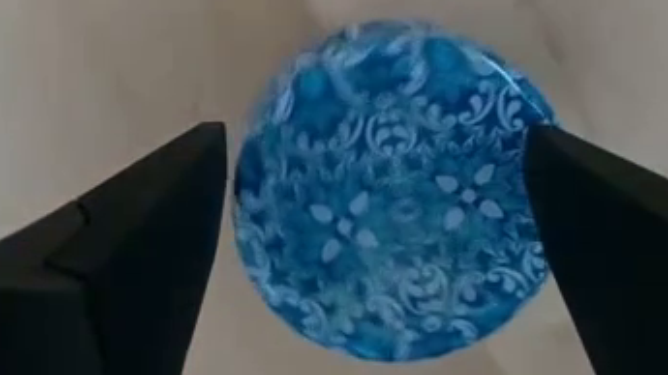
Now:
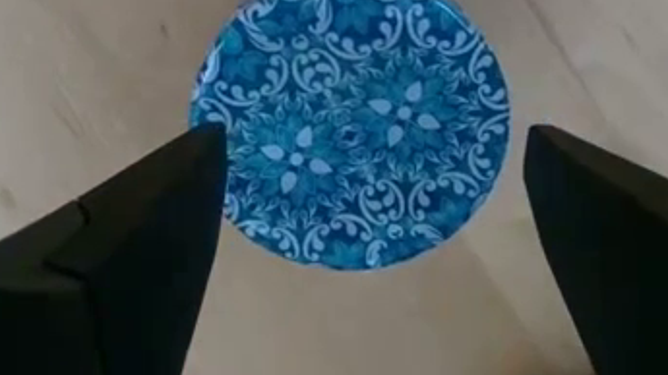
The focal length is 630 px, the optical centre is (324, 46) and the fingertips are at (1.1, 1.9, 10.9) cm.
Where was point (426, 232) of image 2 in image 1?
[464, 329]
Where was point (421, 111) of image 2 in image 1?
[486, 196]
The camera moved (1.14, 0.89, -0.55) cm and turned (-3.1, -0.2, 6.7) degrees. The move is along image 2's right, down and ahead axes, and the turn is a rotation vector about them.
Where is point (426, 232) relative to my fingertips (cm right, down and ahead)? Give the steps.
In image 1: (464, 329)
Lens distortion: small
Corrected for the turn = (464, 329) rotated by (3.1, 0.2, -6.7) degrees = (493, 271)
Shift in x = 493 - 426 = 67 px
Pixels from centre = 493 - 324 = 169 px
Depth = (focal length * move right - pixels from centre * move ahead) / shift = (630 * 1.14 - 169 * (-0.55)) / 67 = (718.2 - (-92.95)) / 67 = 811.15 / 67 = 12.1 cm
Right of the camera = (x - centre x) * depth / focal length = (426 - 324) * 12.1 / 630 = 2.0 cm
Down from the camera = (y - centre y) * depth / focal length = (232 - 46) * 12.1 / 630 = 3.6 cm
From the fingertips = (right, down, depth) - fingertips = (2.0, 3.6, 12.1) - (1.1, 1.9, 10.9) = (0.9, 1.7, 1.2) cm
Would the fingertips close on that exact spot? no
